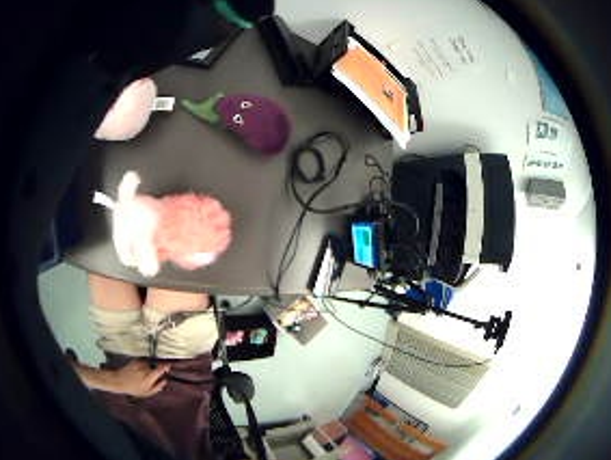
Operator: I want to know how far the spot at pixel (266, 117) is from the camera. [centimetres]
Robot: about 23 cm
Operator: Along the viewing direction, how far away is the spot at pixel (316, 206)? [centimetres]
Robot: about 37 cm
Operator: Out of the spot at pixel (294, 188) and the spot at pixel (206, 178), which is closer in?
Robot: the spot at pixel (206, 178)
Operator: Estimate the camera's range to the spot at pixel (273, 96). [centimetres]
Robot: about 29 cm
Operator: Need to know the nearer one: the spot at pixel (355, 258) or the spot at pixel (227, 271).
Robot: the spot at pixel (227, 271)
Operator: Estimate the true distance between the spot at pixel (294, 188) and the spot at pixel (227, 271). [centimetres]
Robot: about 20 cm
